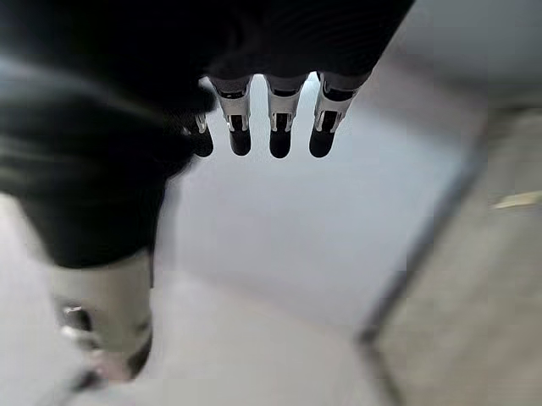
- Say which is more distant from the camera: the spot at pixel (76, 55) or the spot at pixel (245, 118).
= spot at pixel (245, 118)
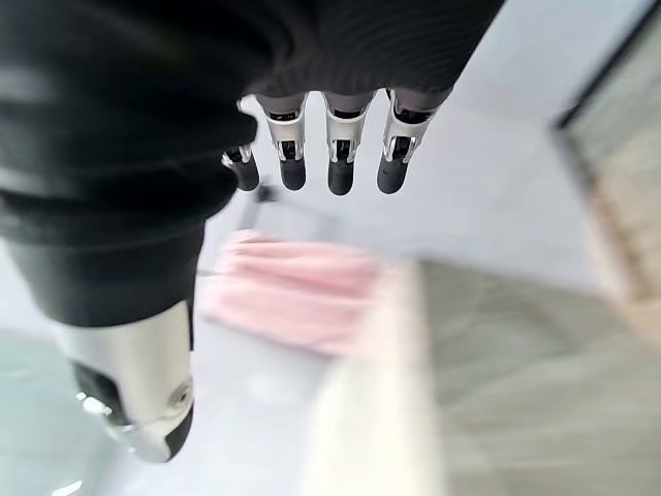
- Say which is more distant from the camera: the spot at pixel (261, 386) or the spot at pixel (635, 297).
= spot at pixel (635, 297)
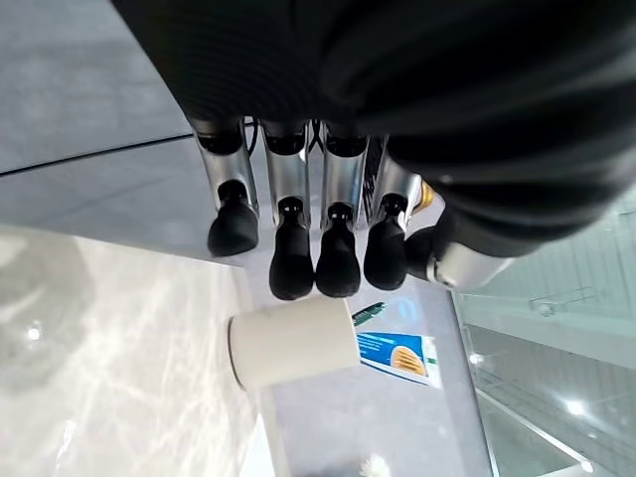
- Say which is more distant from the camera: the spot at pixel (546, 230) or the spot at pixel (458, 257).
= spot at pixel (458, 257)
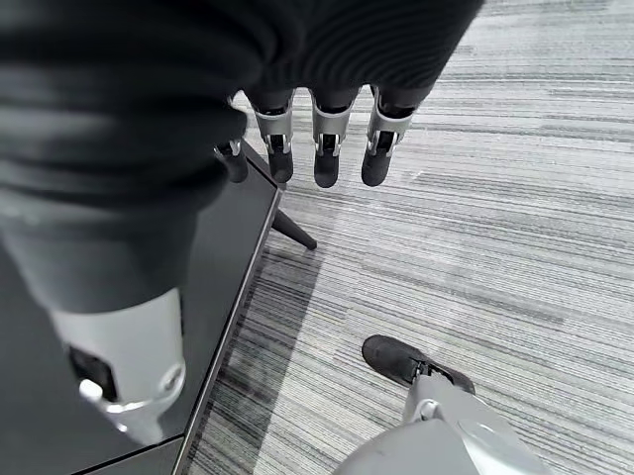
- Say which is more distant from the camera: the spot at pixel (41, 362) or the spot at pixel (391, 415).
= spot at pixel (391, 415)
